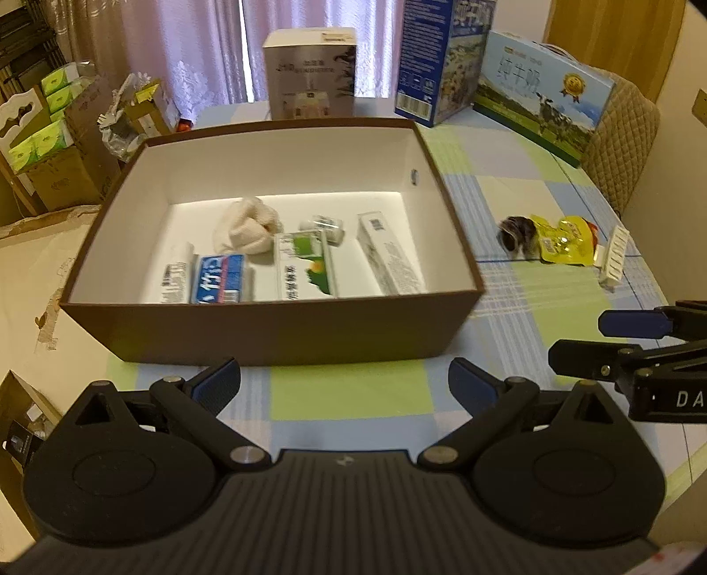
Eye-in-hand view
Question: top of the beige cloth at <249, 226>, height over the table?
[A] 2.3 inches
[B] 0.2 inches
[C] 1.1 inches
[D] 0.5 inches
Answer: A

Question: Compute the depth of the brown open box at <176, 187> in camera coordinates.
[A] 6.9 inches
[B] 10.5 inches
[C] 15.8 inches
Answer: C

